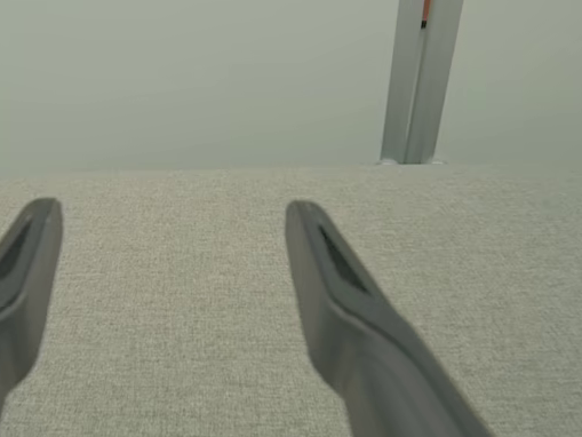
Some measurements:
Question: The surface at x=308, y=58 — depth?
Answer: 76.0 cm or so.

Question: How much distance separates the camera from the surface at x=165, y=355?
Answer: That's 28.7 cm.

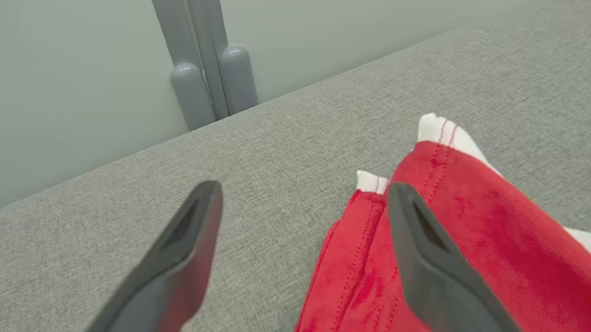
Question: The surface at x=363, y=251 — depth?
Answer: 18.3 cm or so.

Question: How much distance separates the camera from the surface at x=200, y=24?
Answer: That's 50.7 cm.

